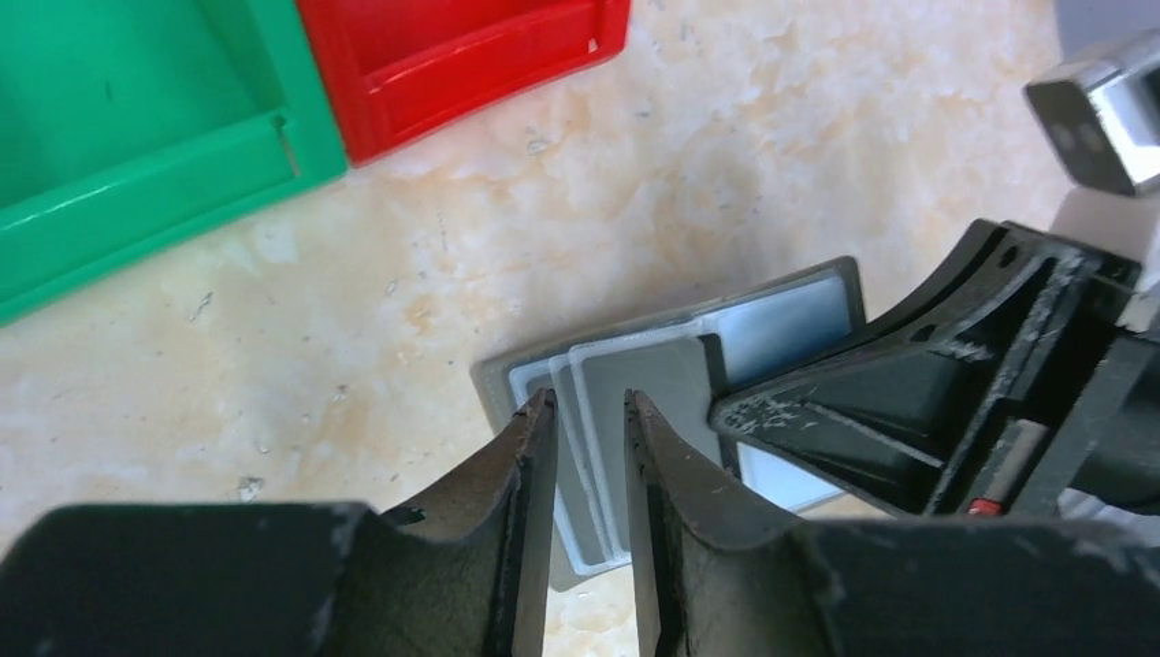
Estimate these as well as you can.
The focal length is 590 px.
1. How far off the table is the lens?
It's 9.3 in up.
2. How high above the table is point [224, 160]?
It's 1.7 in up.
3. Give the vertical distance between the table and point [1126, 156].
It's 6.1 in up.
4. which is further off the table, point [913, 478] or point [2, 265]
It's point [913, 478].
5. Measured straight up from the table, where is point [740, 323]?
It's 2.3 in up.
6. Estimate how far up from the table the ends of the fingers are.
The drop is 4.0 in.
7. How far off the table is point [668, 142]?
Its height is 0.0 in.
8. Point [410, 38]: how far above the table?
Its height is 0.0 in.
